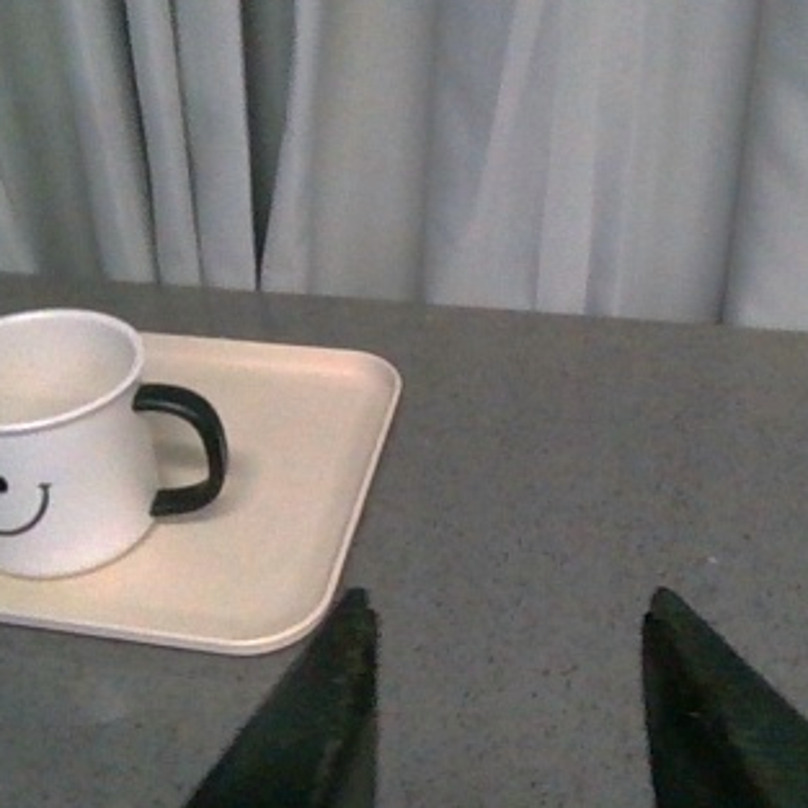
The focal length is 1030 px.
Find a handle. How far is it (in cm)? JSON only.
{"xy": [171, 401], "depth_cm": 42.0}
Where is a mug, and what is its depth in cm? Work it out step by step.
Location: (68, 378)
Opposite edges: (27, 313), (123, 550)
Size in the image = √((123 − 27)² + (550 − 313)²) = 256 px
Physical size ≈ 11.3 cm
Distance from the camera = focal length × physical size / size in the image = 1030 × 11.3 / 256 = 45.5 cm
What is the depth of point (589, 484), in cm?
49.2
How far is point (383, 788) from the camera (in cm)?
35.1
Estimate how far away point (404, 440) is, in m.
0.526
